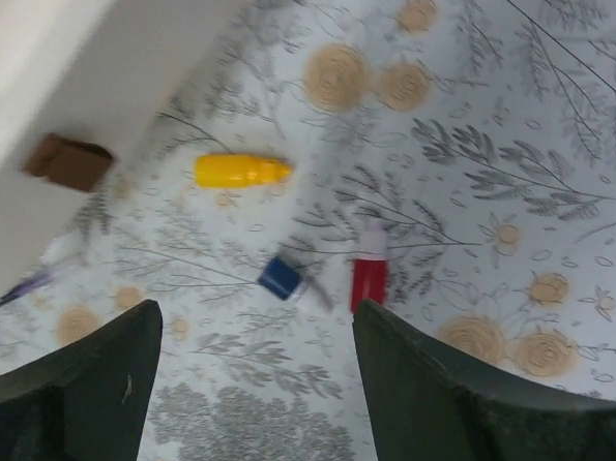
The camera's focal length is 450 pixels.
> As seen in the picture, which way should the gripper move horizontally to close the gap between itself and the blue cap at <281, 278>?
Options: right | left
right
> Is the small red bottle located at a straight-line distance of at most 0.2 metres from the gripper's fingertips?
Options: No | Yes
Yes
